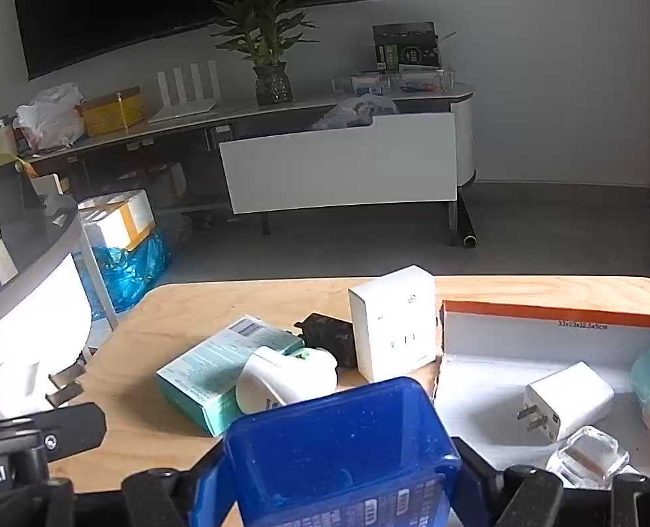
the surface at (313, 293) depth from viewpoint: 497 mm.
distance between the surface at (14, 46) and the surface at (313, 293): 1876 mm.
distance from camera to the surface at (14, 46): 1574 mm.
the surface at (115, 182) camera range: 1447 mm.
the surface at (15, 317) vs the surface at (360, 107) farther: The surface at (360, 107).
the surface at (200, 330) or the surface at (33, 213) in front: The surface at (200, 330).
est. distance the surface at (15, 317) to the surface at (33, 213): 269 mm.
the surface at (115, 182) to the surface at (360, 107) straight line: 779 mm.
